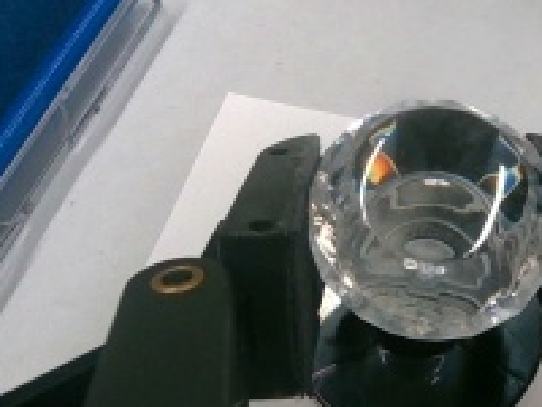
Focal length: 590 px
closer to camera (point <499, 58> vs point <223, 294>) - point <223, 294>
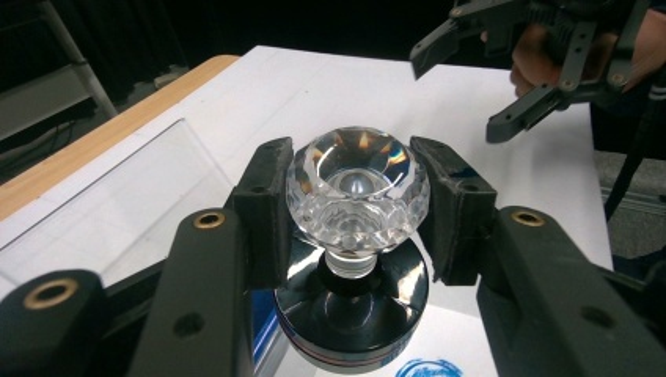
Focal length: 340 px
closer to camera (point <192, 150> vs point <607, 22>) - point <607, 22>
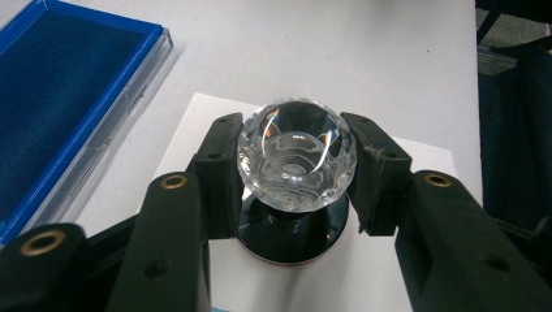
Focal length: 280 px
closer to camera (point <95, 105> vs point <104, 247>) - point <104, 247>
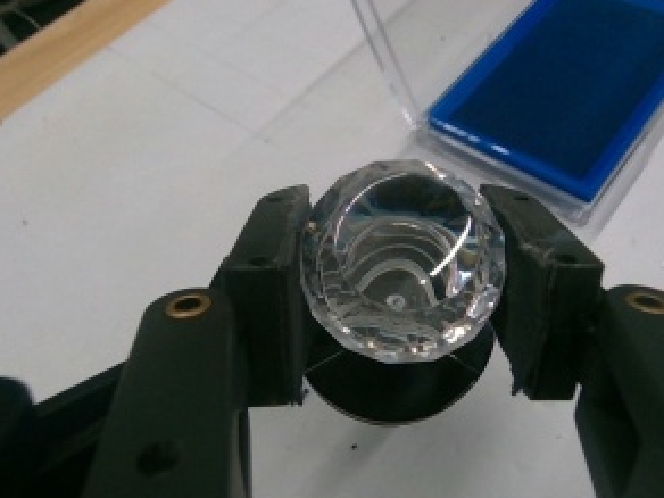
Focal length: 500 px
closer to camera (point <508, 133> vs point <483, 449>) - point <483, 449>
